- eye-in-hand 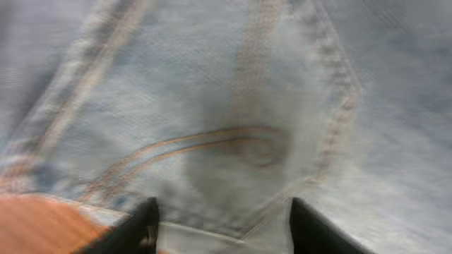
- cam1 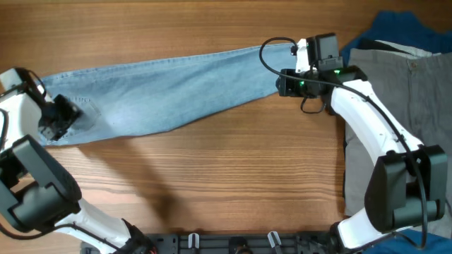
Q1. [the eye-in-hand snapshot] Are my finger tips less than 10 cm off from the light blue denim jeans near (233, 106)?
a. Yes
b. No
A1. a.

